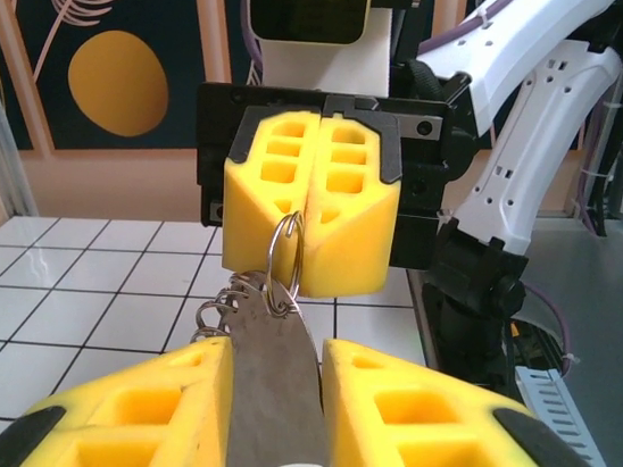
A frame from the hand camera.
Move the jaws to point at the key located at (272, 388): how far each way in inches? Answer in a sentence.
The gripper is lined up with the key located at (272, 388) once it moves 0.0 in to the left and 0.9 in down.

